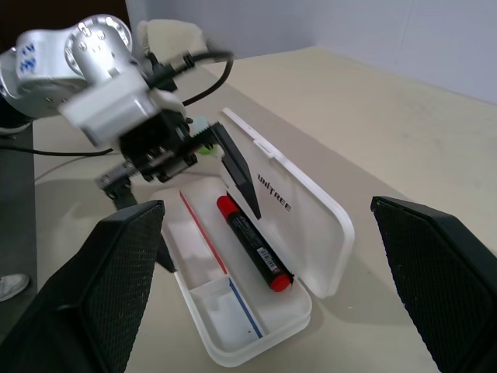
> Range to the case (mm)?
237
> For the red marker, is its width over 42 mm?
no
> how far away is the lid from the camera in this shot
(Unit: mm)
230
